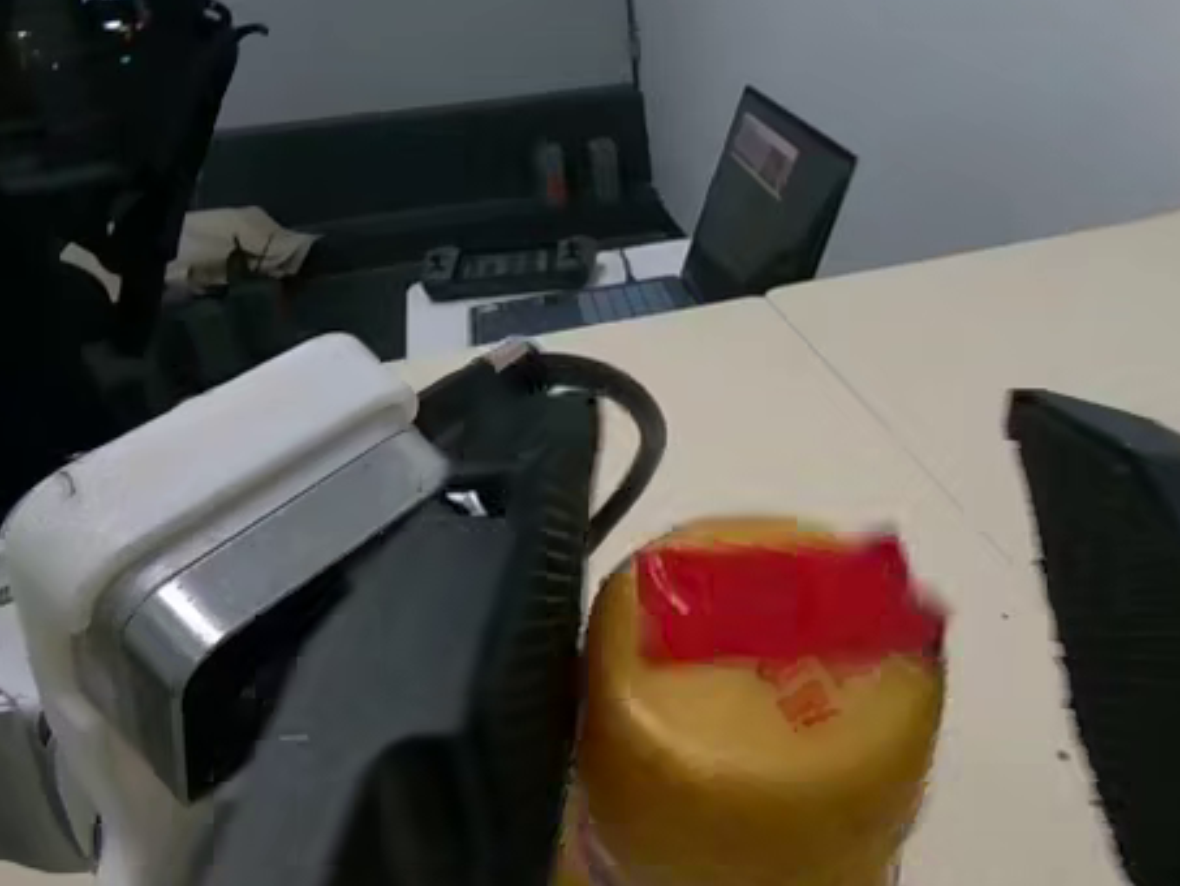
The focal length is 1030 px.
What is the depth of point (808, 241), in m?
0.890
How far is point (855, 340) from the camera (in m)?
0.663
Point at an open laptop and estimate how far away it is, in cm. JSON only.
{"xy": [767, 194], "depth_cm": 95.4}
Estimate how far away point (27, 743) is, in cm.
18.3
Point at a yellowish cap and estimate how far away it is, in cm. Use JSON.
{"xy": [756, 738], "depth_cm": 8.1}
